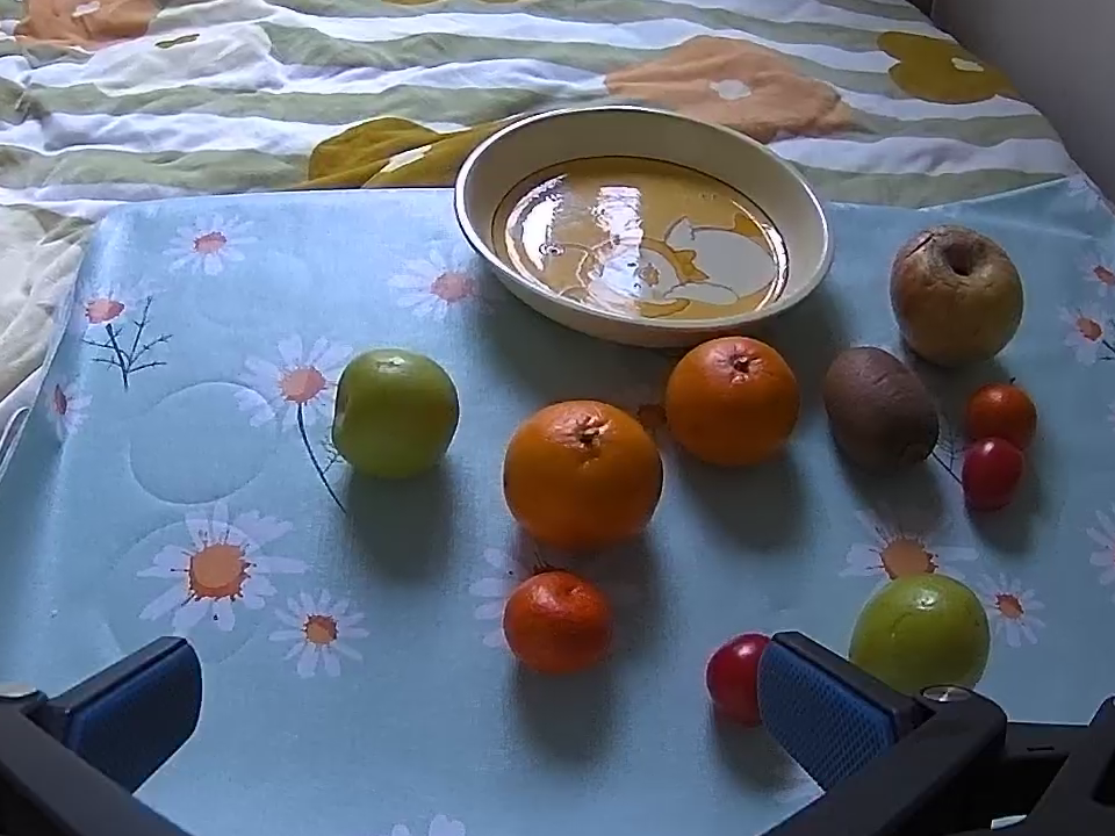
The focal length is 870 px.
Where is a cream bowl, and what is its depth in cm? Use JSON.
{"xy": [560, 137], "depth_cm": 49.3}
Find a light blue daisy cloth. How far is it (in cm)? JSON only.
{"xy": [173, 483], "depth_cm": 36.2}
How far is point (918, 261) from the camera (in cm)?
38.2
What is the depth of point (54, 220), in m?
0.80
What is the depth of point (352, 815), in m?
0.27
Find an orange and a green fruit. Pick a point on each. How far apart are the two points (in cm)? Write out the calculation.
Orange: pixel (580, 462), depth ≈ 31.2 cm
Green fruit: pixel (398, 404), depth ≈ 33.6 cm
Difference across the image ≈ 7.1 cm
Depth difference = 33.6 − 31.2 = 2.4 cm
Straight-line distance = √(difference across the image² + depth difference²) = √(7.1² + 2.4²) = 7.5 cm
